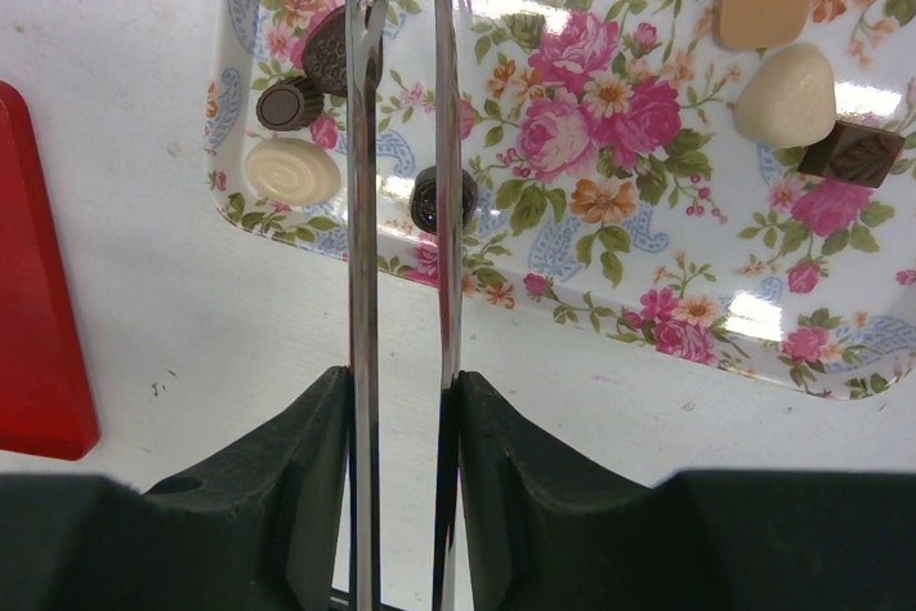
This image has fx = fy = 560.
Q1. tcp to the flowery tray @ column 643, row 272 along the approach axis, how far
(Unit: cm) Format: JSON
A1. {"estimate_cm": 7.9}

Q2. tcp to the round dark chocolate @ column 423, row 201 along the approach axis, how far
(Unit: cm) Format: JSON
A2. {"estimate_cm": 9.1}

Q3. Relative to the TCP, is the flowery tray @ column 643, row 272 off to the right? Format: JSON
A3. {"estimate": true}

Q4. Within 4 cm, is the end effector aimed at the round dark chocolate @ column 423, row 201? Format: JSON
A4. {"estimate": true}

